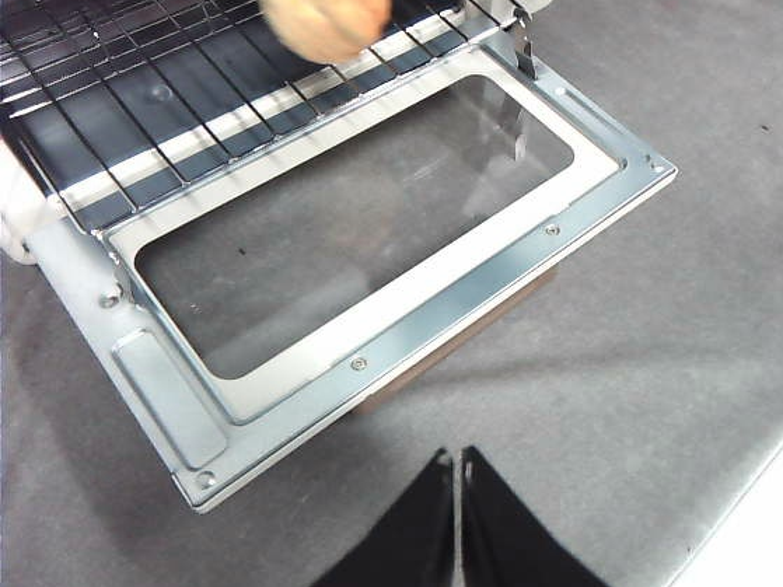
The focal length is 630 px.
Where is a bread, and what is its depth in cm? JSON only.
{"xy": [325, 18], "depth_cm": 32.0}
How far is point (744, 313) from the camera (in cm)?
35.8
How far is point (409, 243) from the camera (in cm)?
36.4
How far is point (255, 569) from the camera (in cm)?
27.5
